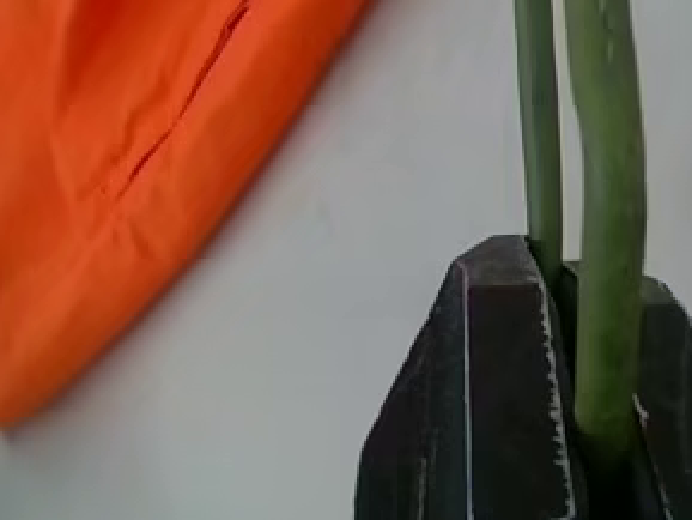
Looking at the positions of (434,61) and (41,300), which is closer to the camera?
(434,61)

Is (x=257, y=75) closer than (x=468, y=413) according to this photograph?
No

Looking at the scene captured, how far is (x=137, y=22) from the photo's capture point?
0.849 feet

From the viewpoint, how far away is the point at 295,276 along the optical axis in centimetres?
23.1

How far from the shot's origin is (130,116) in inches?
10.35

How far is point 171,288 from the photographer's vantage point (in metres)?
0.28

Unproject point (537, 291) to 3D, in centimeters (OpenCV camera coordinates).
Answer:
(1.5, 0.2, 7.5)

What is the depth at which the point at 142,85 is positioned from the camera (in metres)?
0.26

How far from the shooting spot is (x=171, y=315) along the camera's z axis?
0.28m

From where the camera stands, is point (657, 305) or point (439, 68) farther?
point (439, 68)

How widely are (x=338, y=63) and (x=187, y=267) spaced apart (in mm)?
83

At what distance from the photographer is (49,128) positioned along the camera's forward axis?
0.30m

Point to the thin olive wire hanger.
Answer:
[602, 5]

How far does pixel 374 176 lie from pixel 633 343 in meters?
0.15

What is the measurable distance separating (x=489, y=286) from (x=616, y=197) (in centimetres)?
1.7

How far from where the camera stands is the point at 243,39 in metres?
0.21

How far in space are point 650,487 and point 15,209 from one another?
0.949ft

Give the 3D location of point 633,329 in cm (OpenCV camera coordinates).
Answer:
(2.0, 0.5, 6.3)
